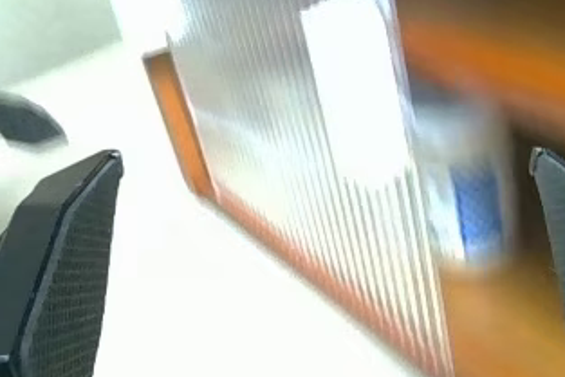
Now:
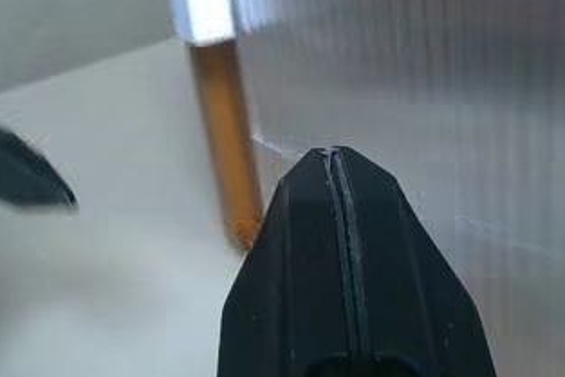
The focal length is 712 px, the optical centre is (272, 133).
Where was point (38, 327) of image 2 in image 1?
hidden
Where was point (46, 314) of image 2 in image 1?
hidden
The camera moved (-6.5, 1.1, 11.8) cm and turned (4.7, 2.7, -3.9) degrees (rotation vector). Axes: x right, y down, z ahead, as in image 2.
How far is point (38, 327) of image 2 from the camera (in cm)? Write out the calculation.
In image 1: hidden, so can't triangulate
Depth by eye ≈ 32.3 cm
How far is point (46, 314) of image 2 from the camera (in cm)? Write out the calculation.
In image 1: hidden, so can't triangulate
Depth by eye ≈ 33.0 cm
